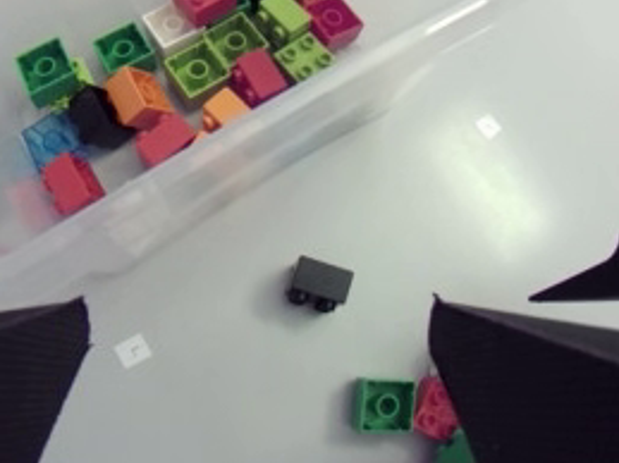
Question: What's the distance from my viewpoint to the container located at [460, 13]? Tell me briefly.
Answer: Estimated at 17.7 cm.

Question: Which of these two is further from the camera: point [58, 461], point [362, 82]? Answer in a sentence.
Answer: It would be point [58, 461].

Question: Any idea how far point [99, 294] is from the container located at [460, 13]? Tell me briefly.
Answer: Approximately 24.9 cm.

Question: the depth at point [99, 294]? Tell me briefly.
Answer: 30.5 cm.

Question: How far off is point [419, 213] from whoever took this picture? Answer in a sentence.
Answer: It's about 34.8 cm away.

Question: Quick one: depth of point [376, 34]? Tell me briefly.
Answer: 37.0 cm.

